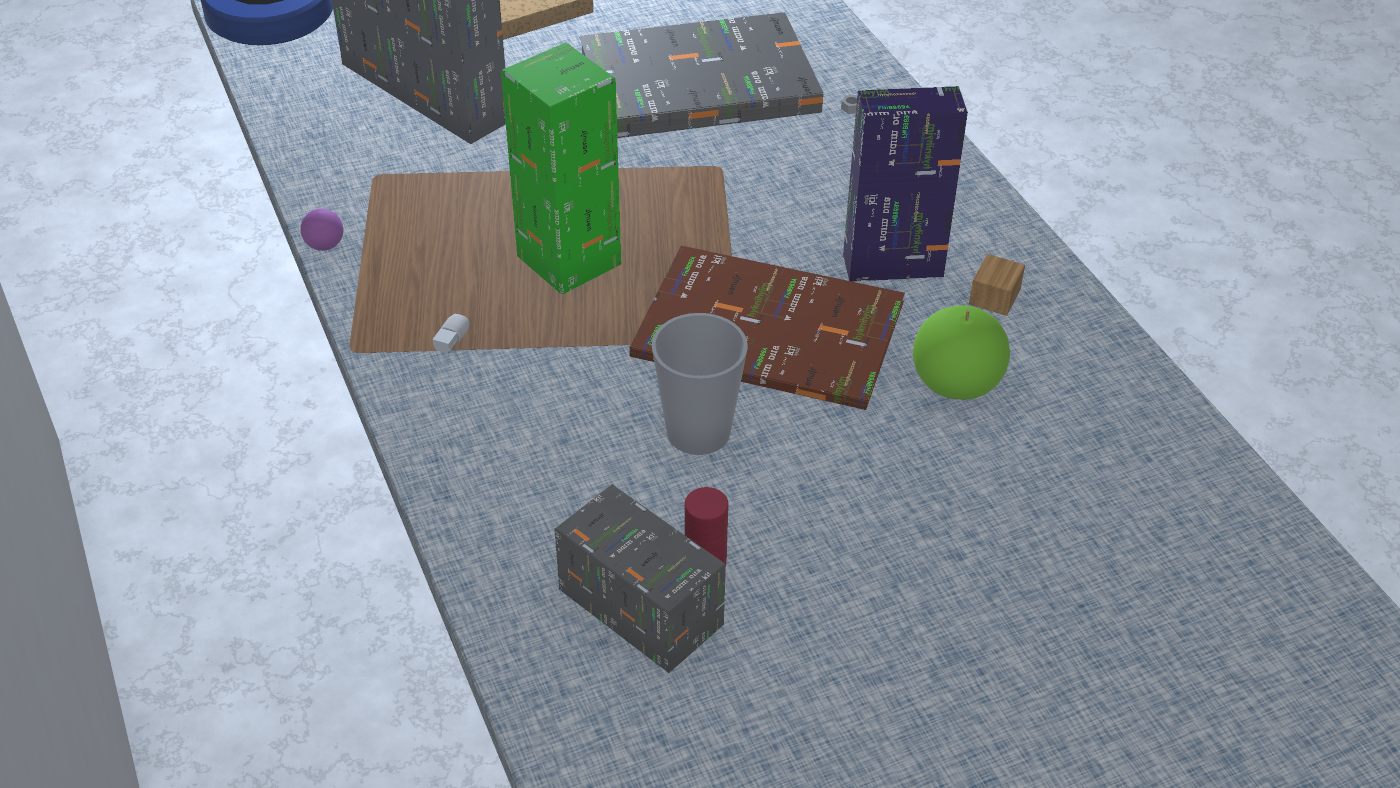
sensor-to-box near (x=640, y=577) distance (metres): 1.23
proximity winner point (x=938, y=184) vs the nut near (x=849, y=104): point (x=938, y=184)
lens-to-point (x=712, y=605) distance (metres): 1.26
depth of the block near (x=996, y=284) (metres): 1.53
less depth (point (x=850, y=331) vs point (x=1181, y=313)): point (x=850, y=331)
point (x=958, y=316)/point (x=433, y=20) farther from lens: point (x=433, y=20)
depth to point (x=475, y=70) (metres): 1.68
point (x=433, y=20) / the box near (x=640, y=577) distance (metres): 0.69
